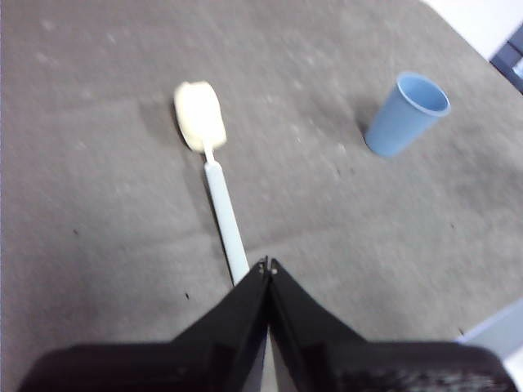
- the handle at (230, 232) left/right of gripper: Left
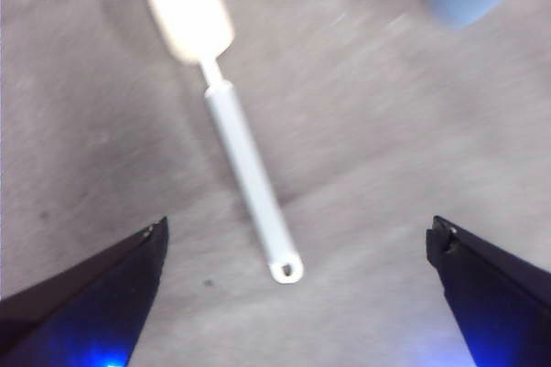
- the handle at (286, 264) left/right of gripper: Left
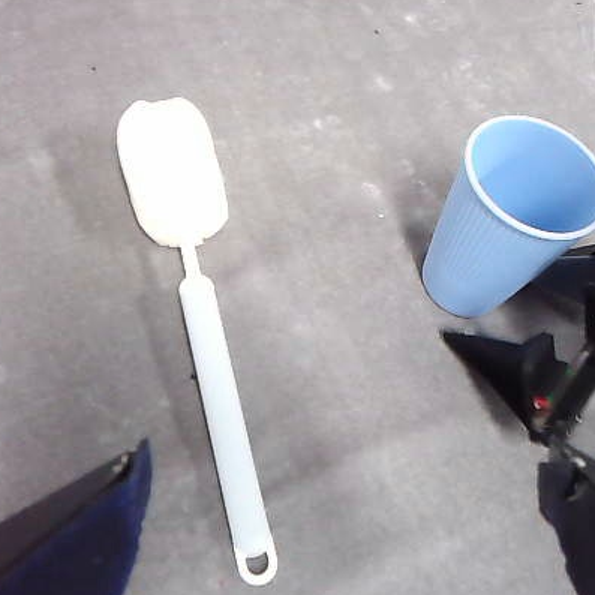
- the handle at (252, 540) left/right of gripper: Left
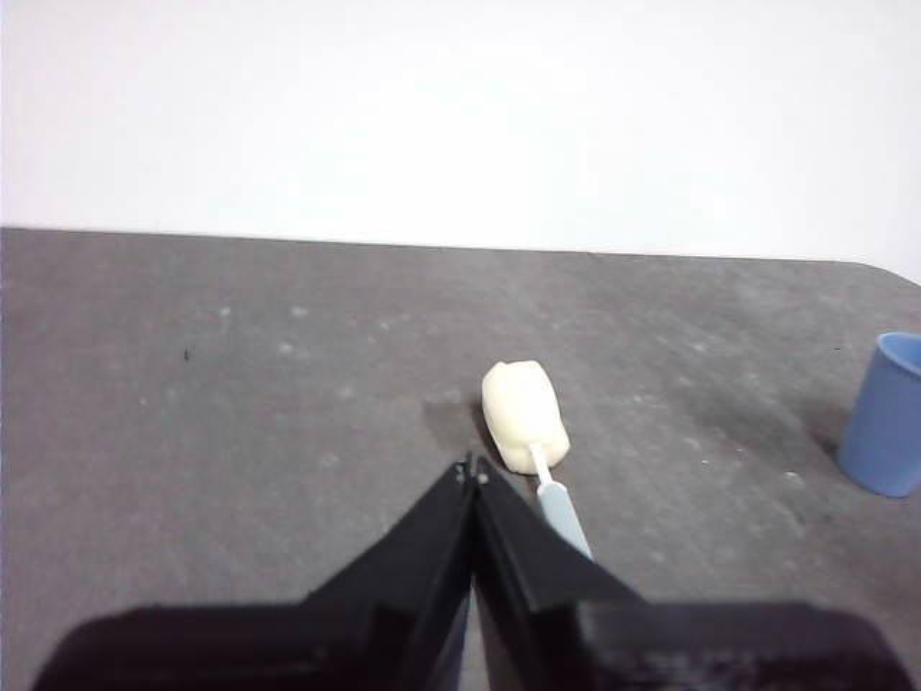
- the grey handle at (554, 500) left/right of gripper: Right
